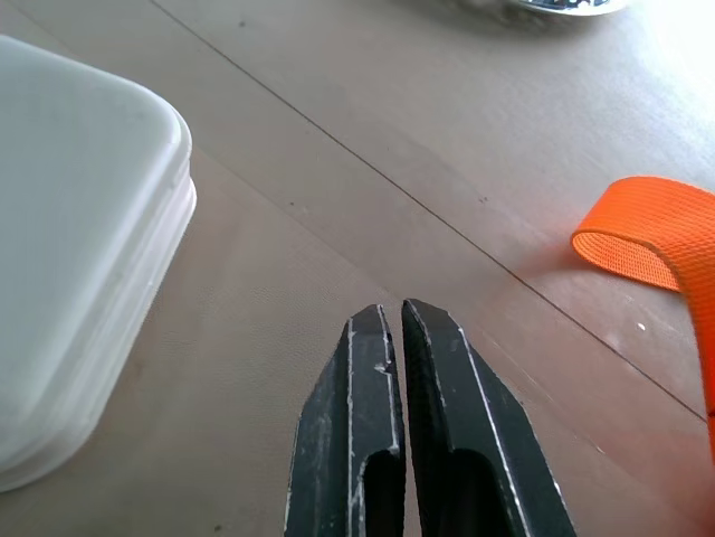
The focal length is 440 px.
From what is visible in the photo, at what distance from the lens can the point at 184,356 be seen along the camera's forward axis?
0.113 meters

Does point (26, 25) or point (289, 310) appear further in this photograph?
point (26, 25)

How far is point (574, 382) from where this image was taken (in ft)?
0.402

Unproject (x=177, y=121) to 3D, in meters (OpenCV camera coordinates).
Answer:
(-0.048, -0.040, 0.120)

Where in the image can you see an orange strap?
(648,229)

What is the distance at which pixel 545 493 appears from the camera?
0.175ft

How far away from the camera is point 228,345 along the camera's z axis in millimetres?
116

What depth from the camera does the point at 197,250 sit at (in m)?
0.126

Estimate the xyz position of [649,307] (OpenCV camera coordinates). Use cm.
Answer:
(9.4, 1.2, 13.8)

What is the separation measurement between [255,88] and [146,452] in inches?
4.96

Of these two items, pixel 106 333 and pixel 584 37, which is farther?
pixel 584 37

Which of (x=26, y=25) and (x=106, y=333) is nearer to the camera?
(x=106, y=333)

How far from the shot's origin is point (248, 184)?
0.142m

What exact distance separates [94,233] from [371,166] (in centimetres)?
8.9

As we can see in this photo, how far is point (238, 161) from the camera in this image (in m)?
0.146

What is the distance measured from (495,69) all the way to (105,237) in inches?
6.38

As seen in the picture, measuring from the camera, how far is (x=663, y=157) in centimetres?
17.5

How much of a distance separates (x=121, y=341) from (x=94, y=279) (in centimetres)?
2.0
